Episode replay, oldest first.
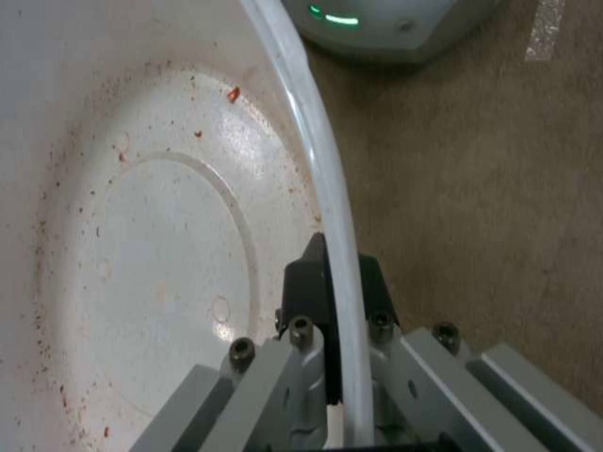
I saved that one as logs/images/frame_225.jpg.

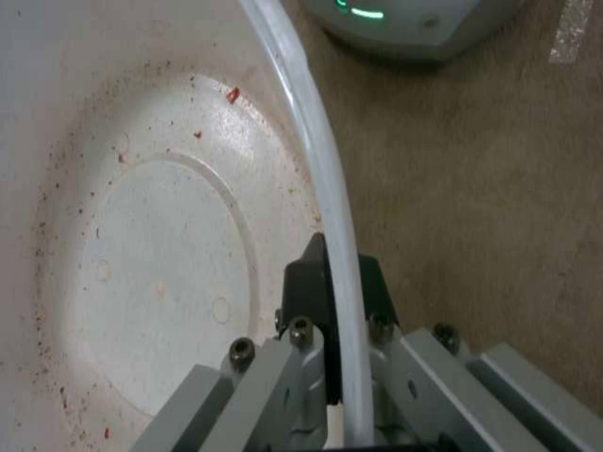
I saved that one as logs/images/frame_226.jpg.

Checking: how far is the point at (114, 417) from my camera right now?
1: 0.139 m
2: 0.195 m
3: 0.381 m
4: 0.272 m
2
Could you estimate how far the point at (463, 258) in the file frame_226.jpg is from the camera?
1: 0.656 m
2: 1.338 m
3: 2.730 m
1
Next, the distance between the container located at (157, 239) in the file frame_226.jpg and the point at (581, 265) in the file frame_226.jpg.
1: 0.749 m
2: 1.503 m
1
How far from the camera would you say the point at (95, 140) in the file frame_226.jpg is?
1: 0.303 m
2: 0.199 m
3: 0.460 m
2
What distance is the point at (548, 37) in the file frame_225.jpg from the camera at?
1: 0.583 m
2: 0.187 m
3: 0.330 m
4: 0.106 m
1
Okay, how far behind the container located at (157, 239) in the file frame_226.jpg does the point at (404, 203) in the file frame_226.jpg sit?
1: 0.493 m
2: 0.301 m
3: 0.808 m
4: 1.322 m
1
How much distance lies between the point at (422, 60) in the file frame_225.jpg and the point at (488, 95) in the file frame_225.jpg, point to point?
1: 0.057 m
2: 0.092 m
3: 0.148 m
3
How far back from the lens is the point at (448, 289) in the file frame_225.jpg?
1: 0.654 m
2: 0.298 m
1
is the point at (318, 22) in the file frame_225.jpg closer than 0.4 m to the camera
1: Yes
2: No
2
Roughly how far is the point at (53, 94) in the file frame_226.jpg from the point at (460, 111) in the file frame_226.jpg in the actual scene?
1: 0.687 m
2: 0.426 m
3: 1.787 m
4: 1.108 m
1
